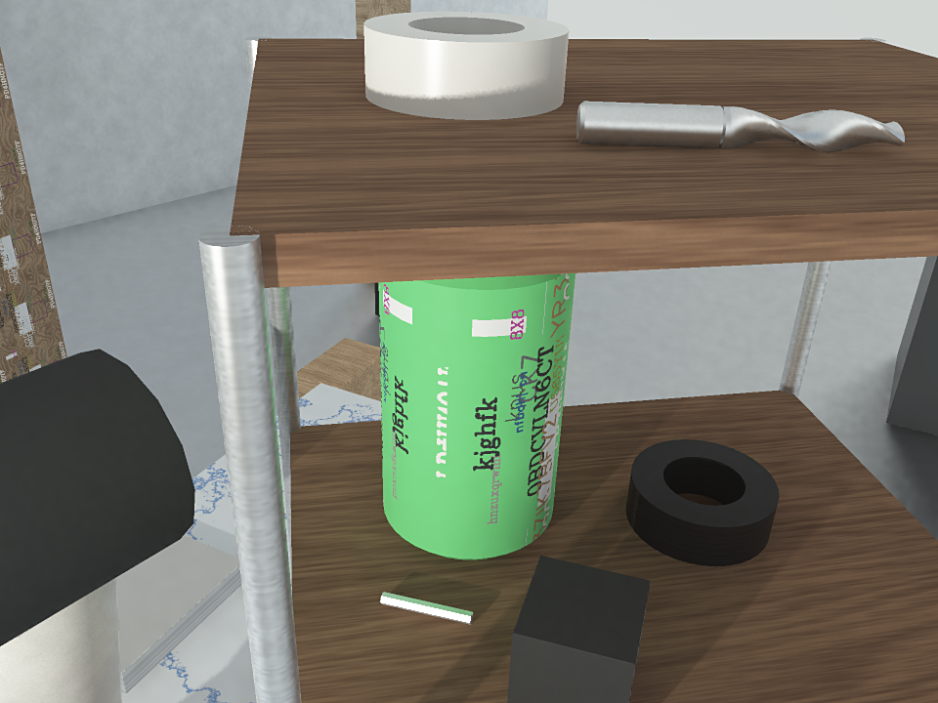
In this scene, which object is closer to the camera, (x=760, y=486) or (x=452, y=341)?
(x=452, y=341)

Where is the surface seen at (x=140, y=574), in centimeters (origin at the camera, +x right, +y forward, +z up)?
(-29.4, 78.0, -20.0)

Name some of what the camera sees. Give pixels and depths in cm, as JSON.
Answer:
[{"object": "jar", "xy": [473, 409], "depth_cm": 29.0}]

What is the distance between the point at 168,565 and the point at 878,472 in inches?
73.13

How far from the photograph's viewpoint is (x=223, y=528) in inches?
34.42

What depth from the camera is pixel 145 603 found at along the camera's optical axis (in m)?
0.749

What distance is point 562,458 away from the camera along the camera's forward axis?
0.390 metres

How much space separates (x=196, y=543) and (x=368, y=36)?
0.685 metres

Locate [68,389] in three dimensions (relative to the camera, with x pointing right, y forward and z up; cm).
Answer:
(-13.7, 29.8, -1.3)

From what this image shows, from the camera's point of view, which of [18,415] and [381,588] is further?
[381,588]

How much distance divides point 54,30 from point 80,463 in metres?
3.377

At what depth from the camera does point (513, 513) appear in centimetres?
31.6

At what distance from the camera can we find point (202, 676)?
0.714 m

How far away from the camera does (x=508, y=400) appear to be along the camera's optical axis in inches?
11.46

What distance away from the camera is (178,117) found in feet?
11.850

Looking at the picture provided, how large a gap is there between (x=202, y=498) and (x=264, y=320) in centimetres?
81.5

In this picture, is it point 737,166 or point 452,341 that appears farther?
point 452,341

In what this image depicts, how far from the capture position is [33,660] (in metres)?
0.316
